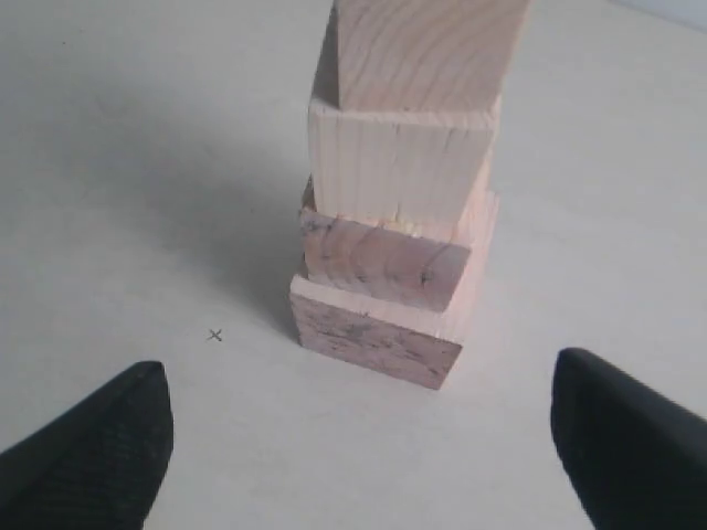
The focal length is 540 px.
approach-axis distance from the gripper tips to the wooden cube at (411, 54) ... 0.025 metres.
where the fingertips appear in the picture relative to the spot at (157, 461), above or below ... Above.
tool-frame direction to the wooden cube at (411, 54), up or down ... Up.
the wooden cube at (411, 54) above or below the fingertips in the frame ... Above.
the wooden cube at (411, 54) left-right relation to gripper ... Right.
